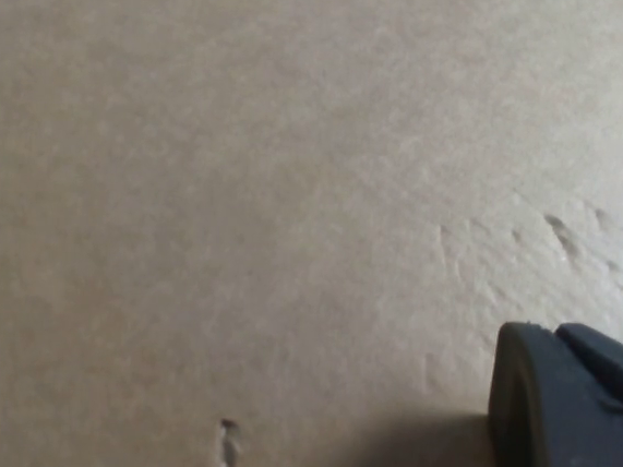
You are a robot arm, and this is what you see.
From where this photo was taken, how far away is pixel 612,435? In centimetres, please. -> 8.2
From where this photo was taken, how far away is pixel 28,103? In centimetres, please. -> 12.6
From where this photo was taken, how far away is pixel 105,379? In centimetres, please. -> 9.8
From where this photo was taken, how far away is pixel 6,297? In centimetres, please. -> 10.2
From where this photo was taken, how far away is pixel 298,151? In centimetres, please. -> 13.9
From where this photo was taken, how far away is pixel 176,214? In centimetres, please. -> 12.0
